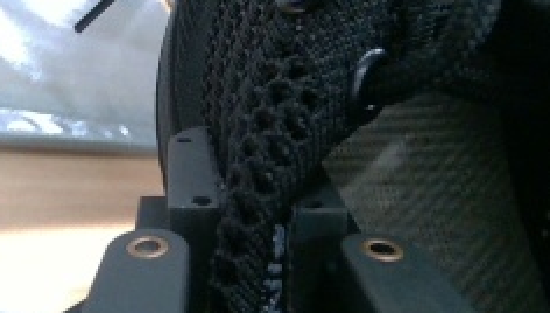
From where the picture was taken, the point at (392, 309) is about seven centimetres away.
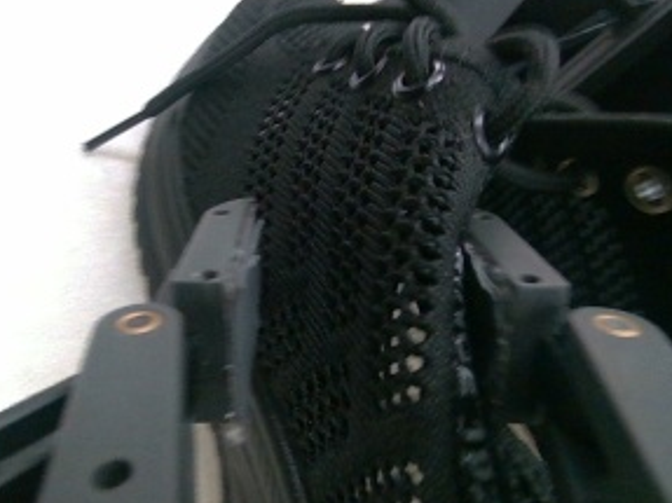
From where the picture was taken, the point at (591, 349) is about seven centimetres away.
